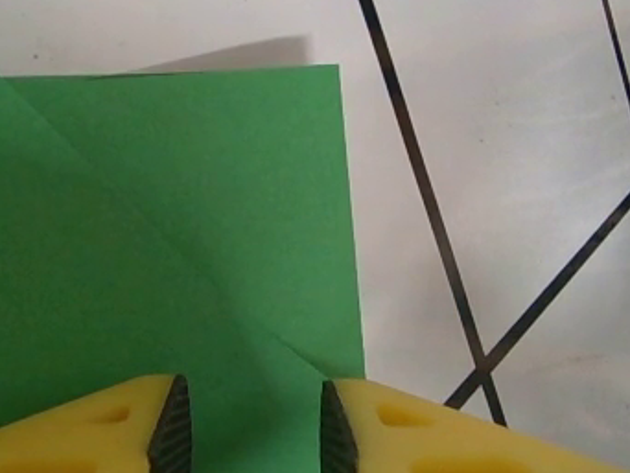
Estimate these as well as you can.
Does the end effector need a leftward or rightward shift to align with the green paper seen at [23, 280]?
Left, I think.
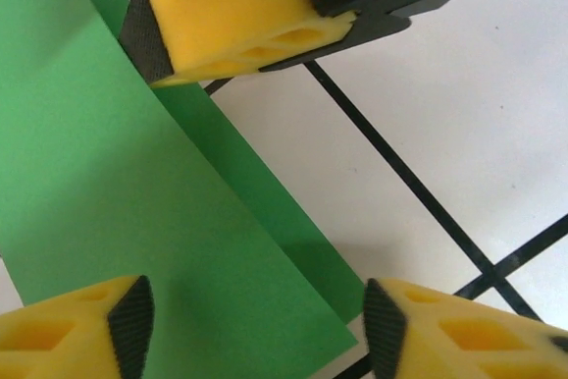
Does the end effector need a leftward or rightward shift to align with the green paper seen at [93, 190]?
Left, I think.
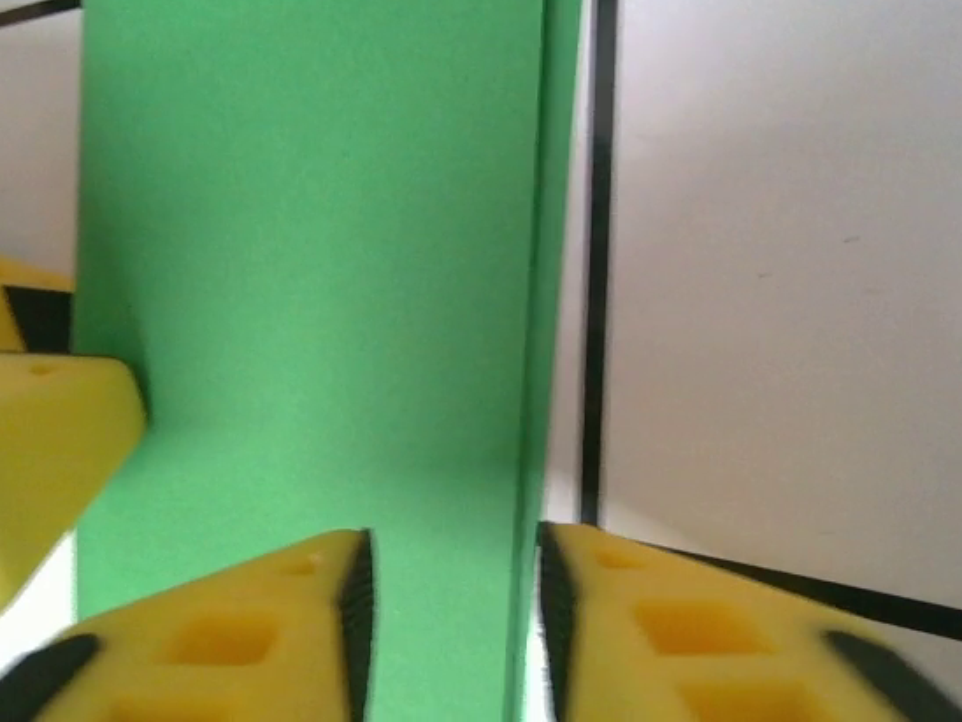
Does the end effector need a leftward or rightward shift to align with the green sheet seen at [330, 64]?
Left, I think.
